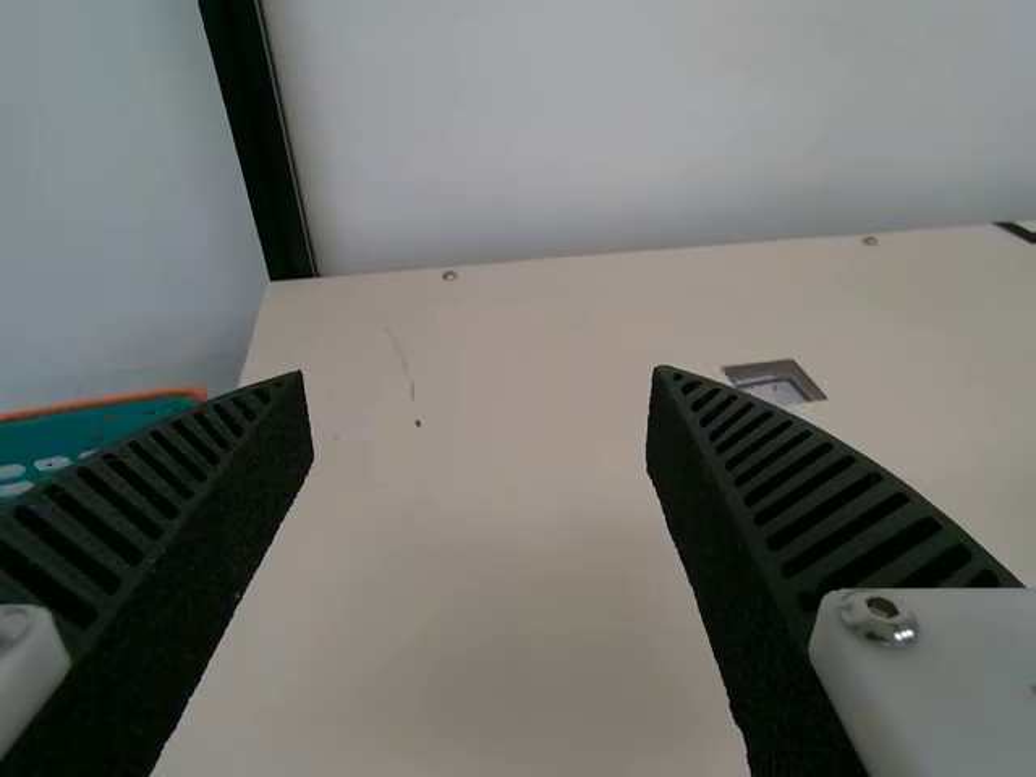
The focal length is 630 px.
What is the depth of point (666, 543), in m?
0.354
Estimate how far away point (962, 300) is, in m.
0.569
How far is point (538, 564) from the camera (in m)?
0.342
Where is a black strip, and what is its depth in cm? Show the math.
Position in the image: (279, 190)
Edges: (236, 143), (285, 131)
Apparent size = sqrt((285 - 236)^2 + (143 - 131)^2) = 50 px
Real size ≈ 4.1 cm
Distance from the camera = focal length * real size / apparent size = 630 * 4.1 / 50 = 51.7 cm
